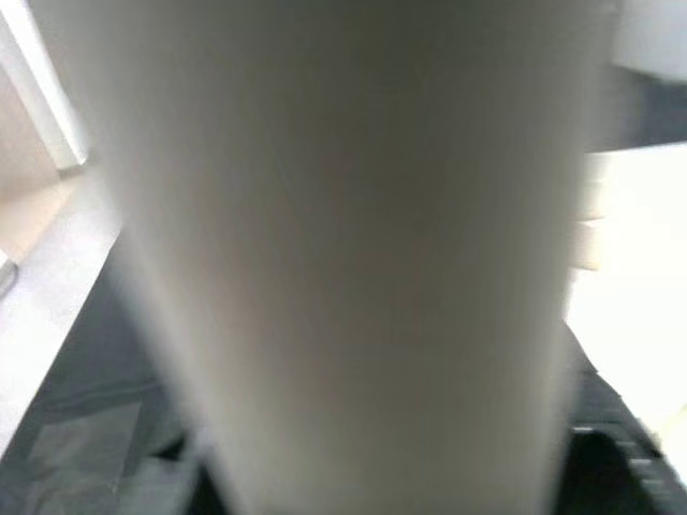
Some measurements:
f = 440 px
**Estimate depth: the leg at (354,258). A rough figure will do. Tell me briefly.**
Around 47 millimeters.

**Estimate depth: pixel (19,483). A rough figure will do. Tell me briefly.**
Around 209 millimeters.

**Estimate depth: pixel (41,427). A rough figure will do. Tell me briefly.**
Around 235 millimeters.

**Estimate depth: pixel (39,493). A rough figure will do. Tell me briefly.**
Around 203 millimeters.

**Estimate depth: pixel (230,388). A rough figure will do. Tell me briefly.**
Around 61 millimeters.

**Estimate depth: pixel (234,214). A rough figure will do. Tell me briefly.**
Around 48 millimeters.

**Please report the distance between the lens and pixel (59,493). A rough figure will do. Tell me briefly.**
Depth: 201 millimeters.

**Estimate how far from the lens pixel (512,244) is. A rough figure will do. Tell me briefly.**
47 millimeters, roughly.

